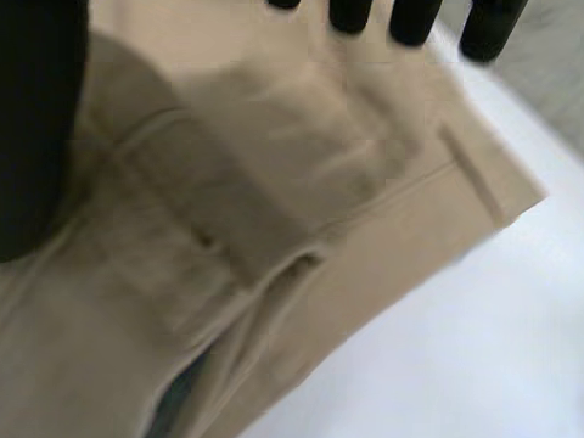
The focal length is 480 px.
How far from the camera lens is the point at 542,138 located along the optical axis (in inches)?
20.14

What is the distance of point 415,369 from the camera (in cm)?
20.5

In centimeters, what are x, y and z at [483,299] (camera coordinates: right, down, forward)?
(10.1, 4.3, 26.2)

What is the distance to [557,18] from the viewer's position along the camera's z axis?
509mm

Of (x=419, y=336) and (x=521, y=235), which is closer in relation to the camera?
(x=419, y=336)

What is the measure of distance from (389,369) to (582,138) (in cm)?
46.9

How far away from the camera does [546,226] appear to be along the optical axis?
0.367 m

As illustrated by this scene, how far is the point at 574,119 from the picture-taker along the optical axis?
537mm

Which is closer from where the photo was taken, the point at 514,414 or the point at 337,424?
the point at 337,424

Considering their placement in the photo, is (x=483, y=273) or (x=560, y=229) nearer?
(x=483, y=273)

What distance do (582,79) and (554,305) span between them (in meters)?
0.334

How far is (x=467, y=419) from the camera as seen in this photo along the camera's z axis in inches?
8.08

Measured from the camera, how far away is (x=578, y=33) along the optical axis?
0.505 m

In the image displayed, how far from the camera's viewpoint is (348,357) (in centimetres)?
18.9

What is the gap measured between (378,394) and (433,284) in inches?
3.06

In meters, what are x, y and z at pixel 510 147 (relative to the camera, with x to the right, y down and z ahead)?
(0.192, -0.063, 0.429)

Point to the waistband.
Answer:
(243, 211)

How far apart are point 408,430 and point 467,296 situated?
9.3 centimetres
